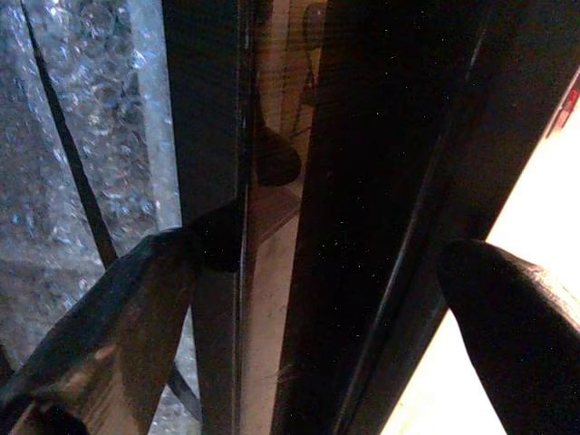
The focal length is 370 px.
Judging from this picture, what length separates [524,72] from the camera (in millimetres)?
79

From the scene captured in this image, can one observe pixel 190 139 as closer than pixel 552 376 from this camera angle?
No

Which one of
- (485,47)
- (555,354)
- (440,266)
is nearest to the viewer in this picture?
(555,354)

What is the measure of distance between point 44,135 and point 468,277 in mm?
151

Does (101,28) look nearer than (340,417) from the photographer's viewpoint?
Yes

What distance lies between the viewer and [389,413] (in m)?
0.144

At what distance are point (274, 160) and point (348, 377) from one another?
0.098 meters

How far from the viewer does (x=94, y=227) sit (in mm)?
153

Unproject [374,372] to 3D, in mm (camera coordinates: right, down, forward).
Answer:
(31, 59, 136)

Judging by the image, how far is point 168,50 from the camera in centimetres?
7.7

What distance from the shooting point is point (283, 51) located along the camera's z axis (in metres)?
0.077

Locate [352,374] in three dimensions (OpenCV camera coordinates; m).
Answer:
(0.024, 0.063, 0.143)

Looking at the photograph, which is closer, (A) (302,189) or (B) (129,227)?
(A) (302,189)

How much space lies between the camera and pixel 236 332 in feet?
0.375

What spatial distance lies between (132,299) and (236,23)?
55 millimetres

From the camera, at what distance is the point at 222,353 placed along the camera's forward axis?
0.403 ft

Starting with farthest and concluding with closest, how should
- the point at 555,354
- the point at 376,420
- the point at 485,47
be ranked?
the point at 376,420 → the point at 485,47 → the point at 555,354

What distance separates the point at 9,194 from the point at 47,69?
8.2 centimetres

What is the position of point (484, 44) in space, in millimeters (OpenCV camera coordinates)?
(44, -38, 82)

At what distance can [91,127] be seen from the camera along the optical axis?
12.5 cm

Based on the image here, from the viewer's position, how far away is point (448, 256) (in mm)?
99

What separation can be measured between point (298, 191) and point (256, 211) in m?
0.015

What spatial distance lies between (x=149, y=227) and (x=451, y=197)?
11.5cm
